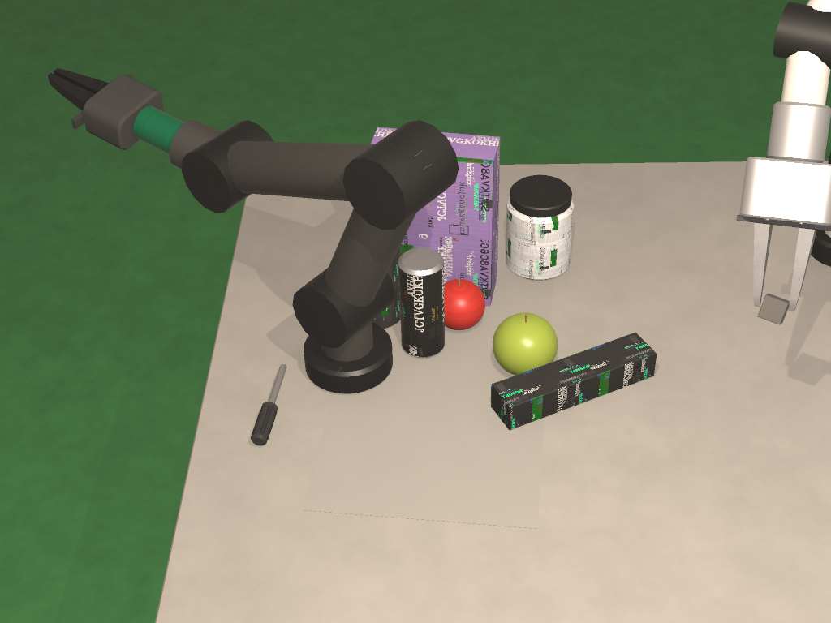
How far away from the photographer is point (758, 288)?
131.5 centimetres

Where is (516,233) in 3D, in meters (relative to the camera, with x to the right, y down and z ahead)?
(0.129, -0.100, 1.581)

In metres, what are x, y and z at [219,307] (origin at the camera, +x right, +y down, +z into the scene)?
(-0.444, -0.008, 2.813)

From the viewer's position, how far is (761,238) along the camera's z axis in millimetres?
1304

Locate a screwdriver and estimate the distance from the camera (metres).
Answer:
[268,412], 1.415 metres

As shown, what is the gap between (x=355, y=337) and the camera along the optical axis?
1435 millimetres

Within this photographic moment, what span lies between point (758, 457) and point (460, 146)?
0.494 m

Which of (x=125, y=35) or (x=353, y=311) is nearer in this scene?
(x=353, y=311)

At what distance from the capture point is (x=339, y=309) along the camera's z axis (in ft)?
4.524

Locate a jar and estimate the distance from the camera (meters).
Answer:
[539,227], 1.559 meters

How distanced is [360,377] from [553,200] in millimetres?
339

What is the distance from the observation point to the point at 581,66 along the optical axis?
3631 mm

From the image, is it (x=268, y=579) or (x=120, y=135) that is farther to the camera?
(x=120, y=135)

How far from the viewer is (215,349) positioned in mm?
1531

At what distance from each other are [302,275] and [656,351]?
0.473 metres

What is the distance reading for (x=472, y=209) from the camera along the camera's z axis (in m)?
1.490

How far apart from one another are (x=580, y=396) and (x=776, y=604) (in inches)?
12.97

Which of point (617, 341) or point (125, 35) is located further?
point (125, 35)

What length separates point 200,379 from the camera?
8.631ft
